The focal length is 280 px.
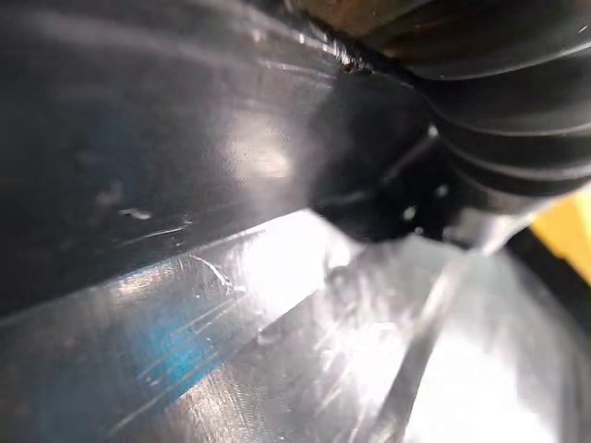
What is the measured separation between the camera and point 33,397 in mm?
53

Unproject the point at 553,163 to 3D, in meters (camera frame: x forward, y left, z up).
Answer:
(0.078, -0.068, 0.018)

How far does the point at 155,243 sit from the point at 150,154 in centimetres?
2.9

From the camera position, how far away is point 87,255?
64mm

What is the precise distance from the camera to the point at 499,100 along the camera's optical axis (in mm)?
76

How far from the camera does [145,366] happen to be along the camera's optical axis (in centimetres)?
6.6

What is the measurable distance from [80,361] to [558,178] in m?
0.13

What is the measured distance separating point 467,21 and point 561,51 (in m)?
0.03

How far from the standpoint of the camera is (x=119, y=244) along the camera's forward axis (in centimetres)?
6.7

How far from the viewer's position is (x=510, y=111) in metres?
0.07

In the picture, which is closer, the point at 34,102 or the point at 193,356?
the point at 34,102

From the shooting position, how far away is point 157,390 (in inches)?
2.64

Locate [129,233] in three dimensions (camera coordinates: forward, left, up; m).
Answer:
(0.066, 0.041, -0.001)

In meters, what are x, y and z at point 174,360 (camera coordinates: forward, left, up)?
(0.070, 0.032, -0.033)

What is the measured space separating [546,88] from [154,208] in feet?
0.30

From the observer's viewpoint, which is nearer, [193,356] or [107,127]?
[107,127]

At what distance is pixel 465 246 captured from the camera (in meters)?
0.12

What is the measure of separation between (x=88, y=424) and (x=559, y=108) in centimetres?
12.8

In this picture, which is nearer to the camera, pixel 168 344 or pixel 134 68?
pixel 134 68

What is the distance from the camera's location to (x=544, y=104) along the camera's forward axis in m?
0.07
